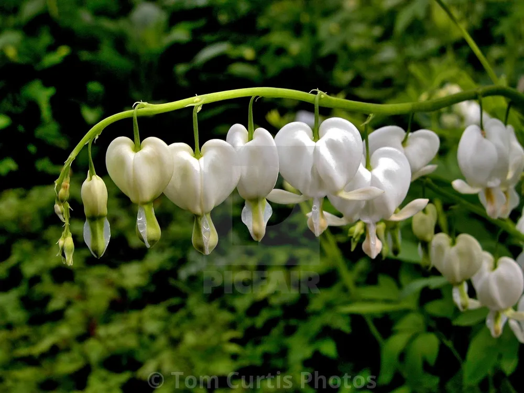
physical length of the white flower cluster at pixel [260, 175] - 88 mm
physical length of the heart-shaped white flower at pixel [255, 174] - 28 mm
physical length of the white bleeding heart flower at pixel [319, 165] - 29 mm
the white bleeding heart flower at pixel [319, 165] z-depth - 183 mm
